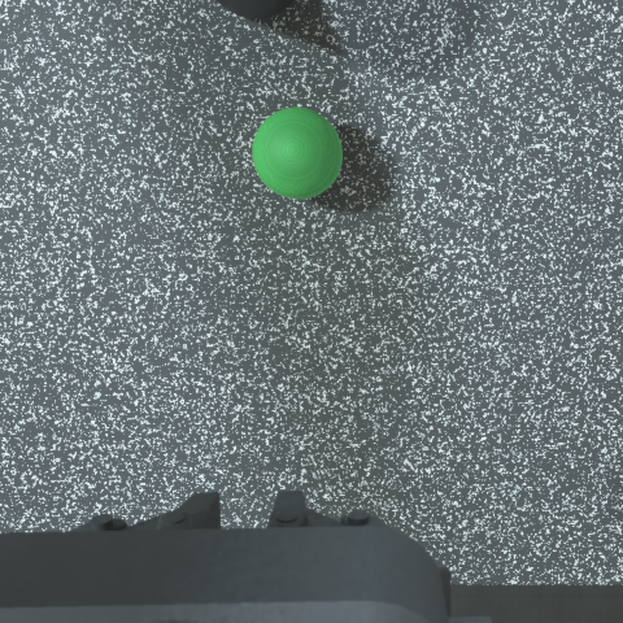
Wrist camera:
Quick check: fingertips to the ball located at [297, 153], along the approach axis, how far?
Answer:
It's 13.6 cm.
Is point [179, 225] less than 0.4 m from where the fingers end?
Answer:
Yes
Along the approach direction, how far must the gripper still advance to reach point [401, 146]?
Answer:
17.6 cm or so.
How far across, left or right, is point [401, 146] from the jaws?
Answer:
4.3 cm to the right, roughly.
